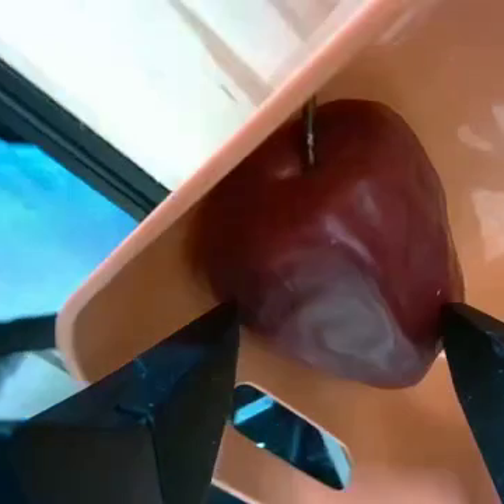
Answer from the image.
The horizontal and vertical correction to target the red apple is 1 centimeter to the left and 2 centimeters up.
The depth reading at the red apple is 9 centimeters.
